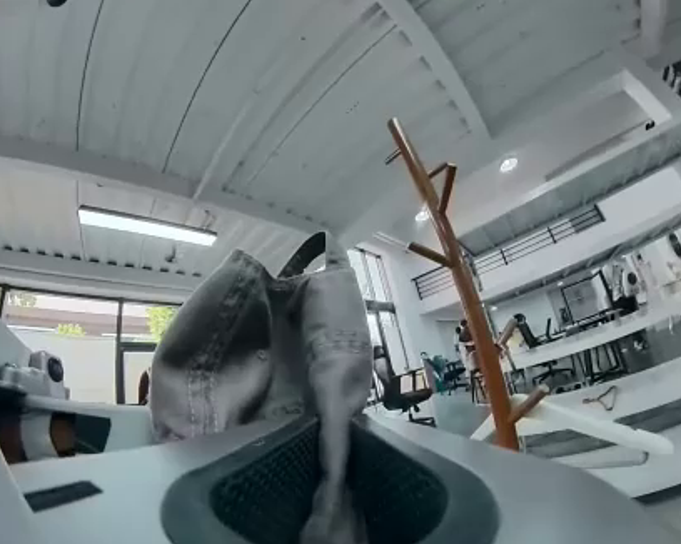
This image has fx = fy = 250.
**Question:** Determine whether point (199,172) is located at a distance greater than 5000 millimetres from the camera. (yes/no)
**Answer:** No

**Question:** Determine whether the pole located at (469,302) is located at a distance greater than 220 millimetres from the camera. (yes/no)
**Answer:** Yes

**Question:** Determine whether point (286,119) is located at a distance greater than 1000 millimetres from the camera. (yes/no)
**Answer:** Yes

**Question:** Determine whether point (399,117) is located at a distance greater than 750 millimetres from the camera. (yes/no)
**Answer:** Yes

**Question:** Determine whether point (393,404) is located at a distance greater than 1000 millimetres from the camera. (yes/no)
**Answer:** Yes

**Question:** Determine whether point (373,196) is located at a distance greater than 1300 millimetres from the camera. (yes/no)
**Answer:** Yes

